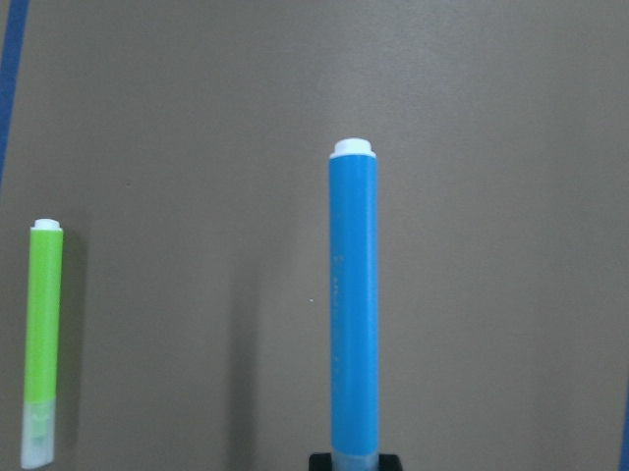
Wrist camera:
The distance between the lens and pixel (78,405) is 25 centimetres.
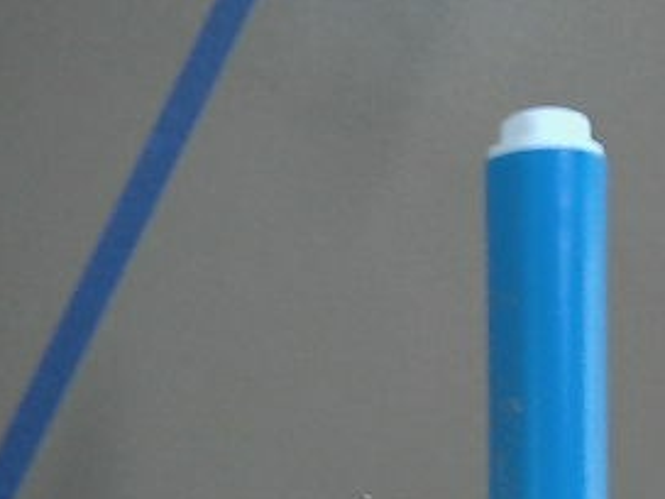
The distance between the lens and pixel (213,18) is 34 centimetres.
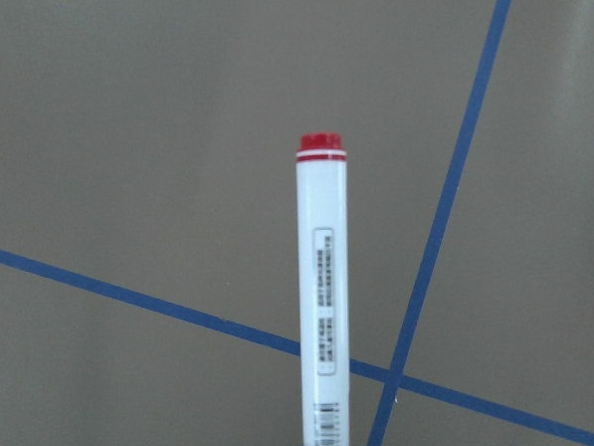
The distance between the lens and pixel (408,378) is 34 centimetres.
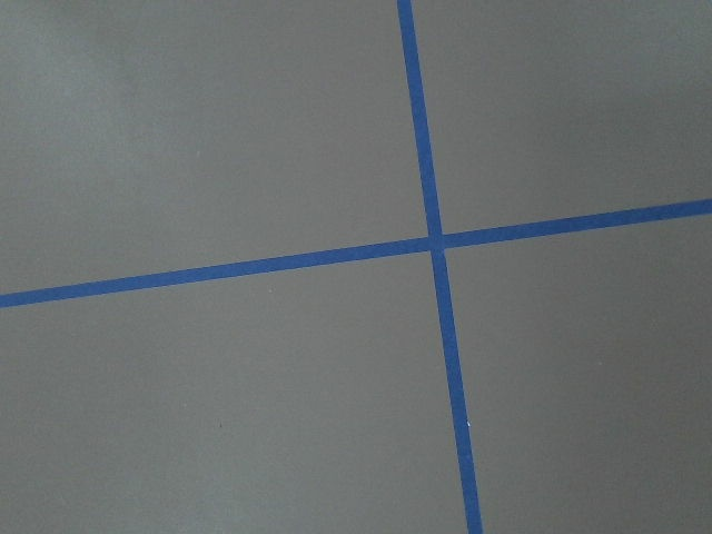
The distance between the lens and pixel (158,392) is 38 centimetres.
